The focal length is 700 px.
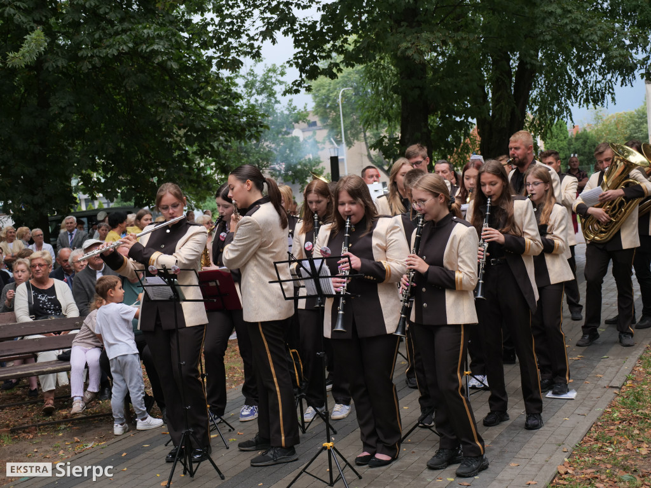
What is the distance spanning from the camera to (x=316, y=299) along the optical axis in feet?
20.8

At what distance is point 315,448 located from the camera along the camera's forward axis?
5.90 metres

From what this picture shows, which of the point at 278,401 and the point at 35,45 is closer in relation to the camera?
the point at 278,401

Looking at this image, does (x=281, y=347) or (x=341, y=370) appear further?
(x=341, y=370)

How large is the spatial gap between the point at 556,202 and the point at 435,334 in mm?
2332

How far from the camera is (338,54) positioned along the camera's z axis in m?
14.8

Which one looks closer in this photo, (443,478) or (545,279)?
(443,478)

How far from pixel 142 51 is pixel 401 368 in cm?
849

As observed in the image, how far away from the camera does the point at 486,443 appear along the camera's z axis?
5582 mm

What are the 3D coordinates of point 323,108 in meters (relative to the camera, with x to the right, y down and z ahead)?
(-0.21, -12.54, 64.56)

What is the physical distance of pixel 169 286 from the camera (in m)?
5.37

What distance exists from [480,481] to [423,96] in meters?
9.82

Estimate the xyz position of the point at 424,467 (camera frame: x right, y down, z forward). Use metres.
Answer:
(0.74, 1.66, 5.19)

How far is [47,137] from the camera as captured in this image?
589 inches

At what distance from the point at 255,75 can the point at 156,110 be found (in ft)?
105

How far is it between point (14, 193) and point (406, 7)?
8656 millimetres

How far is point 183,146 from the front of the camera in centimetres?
1634

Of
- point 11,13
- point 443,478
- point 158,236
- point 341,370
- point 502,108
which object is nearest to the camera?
point 443,478

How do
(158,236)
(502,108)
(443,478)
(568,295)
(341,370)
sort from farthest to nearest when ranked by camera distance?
(502,108), (568,295), (341,370), (158,236), (443,478)

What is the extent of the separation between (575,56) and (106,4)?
9407 millimetres

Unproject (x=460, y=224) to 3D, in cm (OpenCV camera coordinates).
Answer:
(97, -14, 502)

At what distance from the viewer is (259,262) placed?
5.46 meters

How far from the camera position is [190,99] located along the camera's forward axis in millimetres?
15570
